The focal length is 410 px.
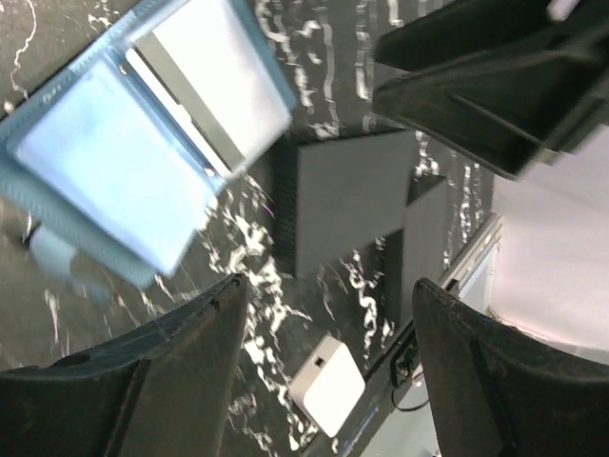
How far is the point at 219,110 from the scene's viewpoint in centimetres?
23.4

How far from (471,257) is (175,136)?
61.3cm

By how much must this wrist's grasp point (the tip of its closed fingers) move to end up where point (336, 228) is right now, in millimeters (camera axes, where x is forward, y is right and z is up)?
(187, 18, 19)

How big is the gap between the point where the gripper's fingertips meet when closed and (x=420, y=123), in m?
0.099

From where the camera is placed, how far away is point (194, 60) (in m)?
0.215

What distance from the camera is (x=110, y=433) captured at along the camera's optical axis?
0.205ft

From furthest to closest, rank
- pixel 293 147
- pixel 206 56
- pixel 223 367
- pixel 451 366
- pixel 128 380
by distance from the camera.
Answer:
pixel 293 147
pixel 206 56
pixel 223 367
pixel 451 366
pixel 128 380

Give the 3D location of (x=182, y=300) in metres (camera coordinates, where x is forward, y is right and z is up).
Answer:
(0.274, -0.079, -0.047)

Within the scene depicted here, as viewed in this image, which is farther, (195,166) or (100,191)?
(195,166)

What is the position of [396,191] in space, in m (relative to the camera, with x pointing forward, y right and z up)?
(0.392, 0.089, 0.035)

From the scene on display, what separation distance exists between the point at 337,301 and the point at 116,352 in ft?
1.148

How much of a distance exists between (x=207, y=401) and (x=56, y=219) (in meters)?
0.137

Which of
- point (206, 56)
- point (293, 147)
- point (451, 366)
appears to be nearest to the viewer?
point (451, 366)

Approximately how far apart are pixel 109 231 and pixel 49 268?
3.8cm

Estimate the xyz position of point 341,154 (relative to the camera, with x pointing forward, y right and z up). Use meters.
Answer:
(0.313, 0.028, 0.056)

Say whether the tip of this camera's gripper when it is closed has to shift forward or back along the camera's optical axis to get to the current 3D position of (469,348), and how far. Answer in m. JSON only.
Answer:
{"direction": "back", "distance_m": 0.066}

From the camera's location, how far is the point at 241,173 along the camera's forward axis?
0.280 m

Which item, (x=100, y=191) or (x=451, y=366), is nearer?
(x=451, y=366)

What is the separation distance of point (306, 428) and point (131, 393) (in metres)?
0.422

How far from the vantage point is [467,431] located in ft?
0.279

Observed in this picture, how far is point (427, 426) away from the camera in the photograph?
2.635 feet

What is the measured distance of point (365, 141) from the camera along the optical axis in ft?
1.091

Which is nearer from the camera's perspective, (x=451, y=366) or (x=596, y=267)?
(x=451, y=366)

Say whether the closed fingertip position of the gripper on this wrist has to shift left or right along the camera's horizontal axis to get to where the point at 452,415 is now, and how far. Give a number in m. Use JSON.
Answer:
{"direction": "right", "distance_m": 0.027}

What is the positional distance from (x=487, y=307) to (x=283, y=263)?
2.385ft

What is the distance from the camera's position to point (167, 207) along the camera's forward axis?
22.6cm

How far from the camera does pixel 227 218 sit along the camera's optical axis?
0.927 ft
